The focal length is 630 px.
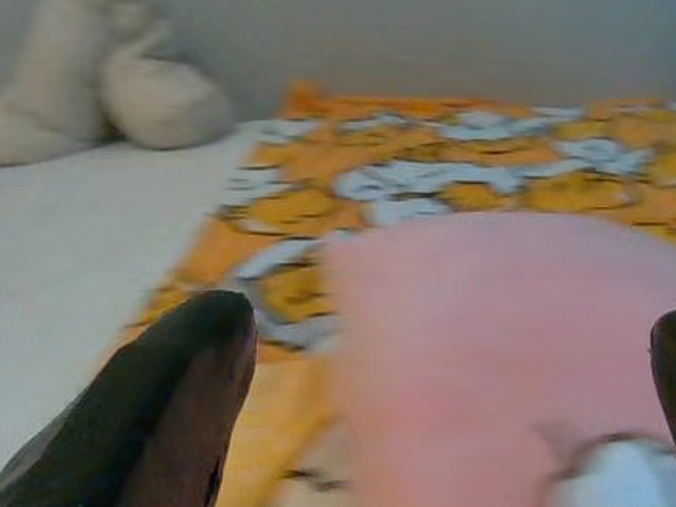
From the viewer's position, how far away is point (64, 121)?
1.147 m

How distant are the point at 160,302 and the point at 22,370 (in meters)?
0.123

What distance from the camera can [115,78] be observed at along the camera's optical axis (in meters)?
1.121

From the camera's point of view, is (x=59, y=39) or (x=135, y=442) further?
(x=59, y=39)

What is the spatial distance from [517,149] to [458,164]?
0.123 metres

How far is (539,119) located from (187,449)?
3.694 ft

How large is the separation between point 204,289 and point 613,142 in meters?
0.670

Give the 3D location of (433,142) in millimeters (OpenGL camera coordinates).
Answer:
(155, 176, -1003)

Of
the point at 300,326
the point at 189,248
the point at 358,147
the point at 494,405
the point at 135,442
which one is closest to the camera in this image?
the point at 135,442

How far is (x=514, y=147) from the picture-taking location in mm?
956

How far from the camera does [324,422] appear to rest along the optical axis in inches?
14.06

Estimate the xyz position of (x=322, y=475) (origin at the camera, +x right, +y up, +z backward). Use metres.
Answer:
(-0.007, -0.113, -0.322)

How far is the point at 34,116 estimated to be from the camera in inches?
44.50

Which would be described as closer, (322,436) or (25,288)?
(322,436)

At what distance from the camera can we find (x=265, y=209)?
0.795m

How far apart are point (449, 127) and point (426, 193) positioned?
0.327m

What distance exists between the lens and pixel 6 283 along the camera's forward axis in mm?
687

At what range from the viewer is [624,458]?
16.0 cm

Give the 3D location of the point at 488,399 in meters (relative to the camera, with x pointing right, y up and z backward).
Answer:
(0.048, -0.046, -0.196)

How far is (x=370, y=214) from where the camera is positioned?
744 mm

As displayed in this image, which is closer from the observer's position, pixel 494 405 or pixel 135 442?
pixel 135 442

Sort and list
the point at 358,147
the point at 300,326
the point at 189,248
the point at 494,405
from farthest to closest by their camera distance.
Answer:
the point at 358,147 > the point at 189,248 > the point at 300,326 > the point at 494,405

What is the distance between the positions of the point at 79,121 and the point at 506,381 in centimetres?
111.6
